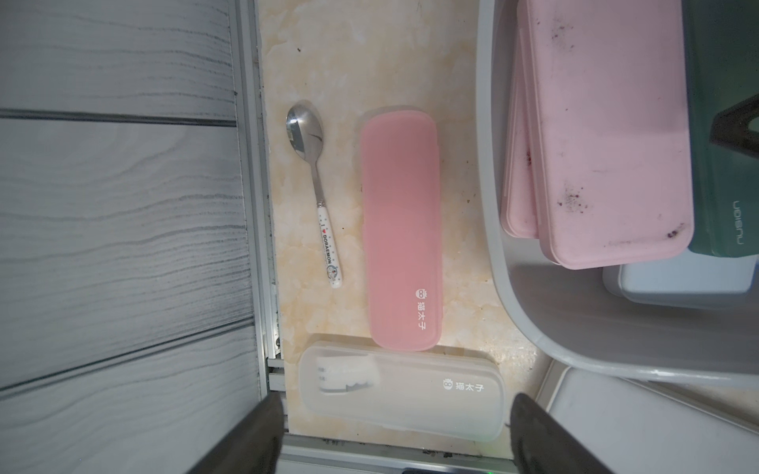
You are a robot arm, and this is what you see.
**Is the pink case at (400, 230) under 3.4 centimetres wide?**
nope

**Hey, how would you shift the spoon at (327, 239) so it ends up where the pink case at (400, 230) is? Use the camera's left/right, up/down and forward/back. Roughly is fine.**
7 centimetres right, 1 centimetre up, 2 centimetres back

